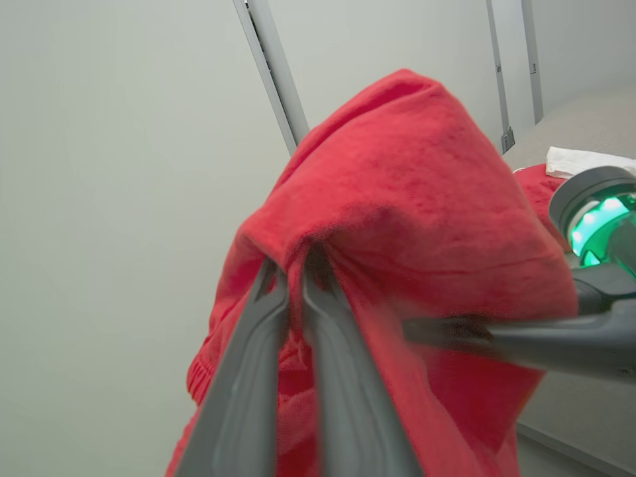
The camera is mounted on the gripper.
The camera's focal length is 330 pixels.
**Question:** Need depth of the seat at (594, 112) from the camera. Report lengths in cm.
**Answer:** The range from the camera to the seat at (594, 112) is 81.1 cm.

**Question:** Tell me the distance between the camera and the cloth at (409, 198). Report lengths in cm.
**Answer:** The range from the camera to the cloth at (409, 198) is 9.5 cm.

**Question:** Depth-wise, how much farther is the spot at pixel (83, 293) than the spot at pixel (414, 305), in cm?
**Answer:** How much farther the spot at pixel (83, 293) is than the spot at pixel (414, 305) from the camera: 36.0 cm.

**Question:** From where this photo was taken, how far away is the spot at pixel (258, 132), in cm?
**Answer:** The spot at pixel (258, 132) appears at a camera distance of 64.7 cm.

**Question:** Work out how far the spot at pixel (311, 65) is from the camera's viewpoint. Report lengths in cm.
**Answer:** The spot at pixel (311, 65) lies at roughly 71.3 cm from the camera.

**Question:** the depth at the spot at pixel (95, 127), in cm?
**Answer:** As far as I can tell, the spot at pixel (95, 127) is 46.0 cm from the camera.

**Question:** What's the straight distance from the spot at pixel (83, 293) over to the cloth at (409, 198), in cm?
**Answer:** Measured in 3D, the distance from the spot at pixel (83, 293) to the cloth at (409, 198) is 55.3 cm.

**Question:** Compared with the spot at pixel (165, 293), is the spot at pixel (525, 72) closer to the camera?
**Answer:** no

